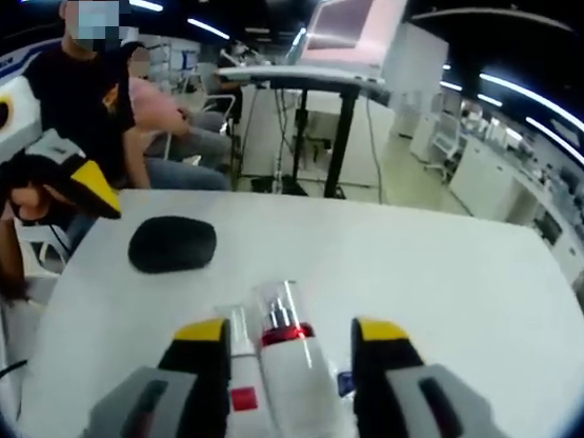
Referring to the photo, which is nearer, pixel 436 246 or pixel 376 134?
pixel 436 246

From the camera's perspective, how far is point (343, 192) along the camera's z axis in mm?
1793

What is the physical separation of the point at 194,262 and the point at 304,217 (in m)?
0.149

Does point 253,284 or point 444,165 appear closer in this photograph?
point 253,284

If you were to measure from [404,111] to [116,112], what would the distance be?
4302 millimetres

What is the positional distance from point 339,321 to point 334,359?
0.119 feet

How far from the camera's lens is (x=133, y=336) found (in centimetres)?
13.0

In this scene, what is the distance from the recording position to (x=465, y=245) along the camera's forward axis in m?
0.283

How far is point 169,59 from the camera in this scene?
3295 mm

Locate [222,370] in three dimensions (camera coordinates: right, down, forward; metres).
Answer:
(-0.026, 0.057, 0.066)

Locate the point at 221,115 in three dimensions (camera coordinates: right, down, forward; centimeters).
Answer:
(-53.2, -79.1, 148.9)

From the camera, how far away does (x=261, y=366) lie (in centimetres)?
11.3

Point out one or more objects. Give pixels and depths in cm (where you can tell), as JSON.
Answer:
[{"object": "monitor", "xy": [359, 24]}, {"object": "bottles", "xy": [288, 392], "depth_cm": 9.9}]

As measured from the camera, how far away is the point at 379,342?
0.078m

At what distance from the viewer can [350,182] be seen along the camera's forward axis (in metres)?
1.903

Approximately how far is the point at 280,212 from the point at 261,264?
9.1cm

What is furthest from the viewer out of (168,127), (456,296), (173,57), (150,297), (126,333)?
(173,57)

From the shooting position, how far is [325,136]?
1.840 meters
